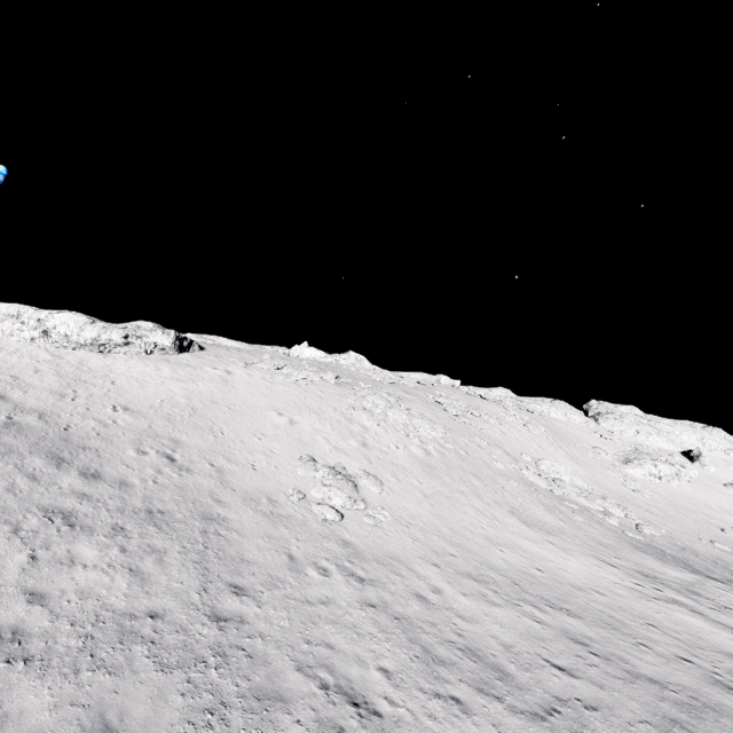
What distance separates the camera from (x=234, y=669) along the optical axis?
23.9 feet

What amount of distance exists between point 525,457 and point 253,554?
26.1 meters

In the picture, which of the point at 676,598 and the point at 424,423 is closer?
the point at 676,598

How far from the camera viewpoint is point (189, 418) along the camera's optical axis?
63.5 feet

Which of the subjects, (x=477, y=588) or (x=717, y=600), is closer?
(x=477, y=588)

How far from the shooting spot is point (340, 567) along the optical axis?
11.8m

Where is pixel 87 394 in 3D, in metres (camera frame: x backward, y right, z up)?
(-18.59, -14.15, -1.42)

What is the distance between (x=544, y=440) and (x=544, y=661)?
33.4 metres

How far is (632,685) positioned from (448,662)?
558 centimetres

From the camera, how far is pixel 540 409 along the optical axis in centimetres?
5819

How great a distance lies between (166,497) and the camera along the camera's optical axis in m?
12.5

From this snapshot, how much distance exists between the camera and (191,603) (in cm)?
862

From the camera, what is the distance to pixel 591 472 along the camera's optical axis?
36406 millimetres

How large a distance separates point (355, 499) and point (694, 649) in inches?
511

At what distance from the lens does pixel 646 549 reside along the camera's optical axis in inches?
878

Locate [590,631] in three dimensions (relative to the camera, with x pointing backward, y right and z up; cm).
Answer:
(-1227, 749, -887)

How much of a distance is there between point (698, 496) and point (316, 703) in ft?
169

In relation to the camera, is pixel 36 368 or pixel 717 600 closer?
pixel 717 600

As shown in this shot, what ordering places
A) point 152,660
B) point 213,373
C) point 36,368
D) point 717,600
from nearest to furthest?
point 152,660 → point 717,600 → point 36,368 → point 213,373

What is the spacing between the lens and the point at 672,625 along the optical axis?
46.0ft

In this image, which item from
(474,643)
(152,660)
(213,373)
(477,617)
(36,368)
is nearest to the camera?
(152,660)

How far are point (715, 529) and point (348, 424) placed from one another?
3604 centimetres

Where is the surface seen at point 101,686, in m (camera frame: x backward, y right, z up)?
(-6.22, -4.50, -5.44)
